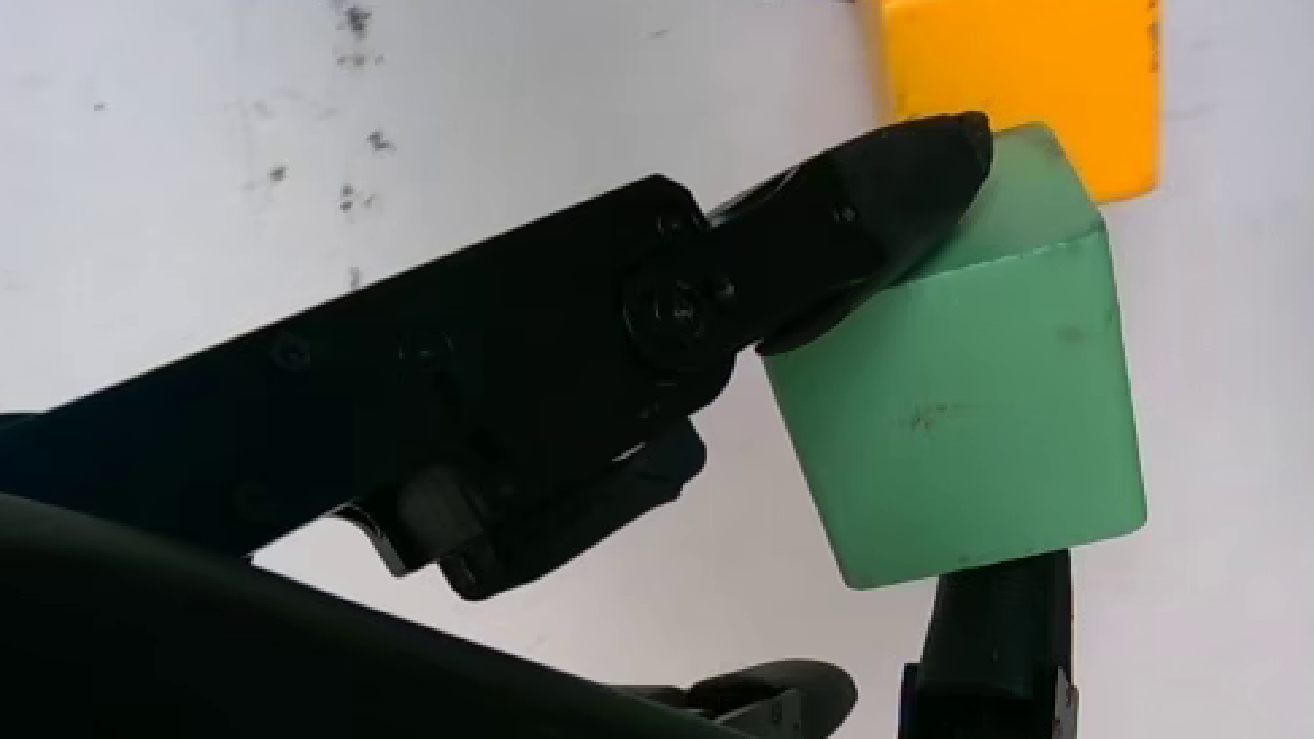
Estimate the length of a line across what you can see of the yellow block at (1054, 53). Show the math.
True size ≈ 5.1 cm
Edge pixels: (872, 53), (1156, 53)
Size in the image = 1156 - 872 = 284 px
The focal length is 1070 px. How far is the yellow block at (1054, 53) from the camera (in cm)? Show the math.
Depth = focal length · true size / size in the image = 1070 · 5.1 / 284 = 19.2 cm
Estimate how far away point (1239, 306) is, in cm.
32.6
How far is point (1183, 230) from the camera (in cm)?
31.1
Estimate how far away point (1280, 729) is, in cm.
44.3
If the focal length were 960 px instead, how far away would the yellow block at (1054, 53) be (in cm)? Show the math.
Depth = focal length · true size / size in the image = 960 · 5.1 / 284 = 17.2 cm
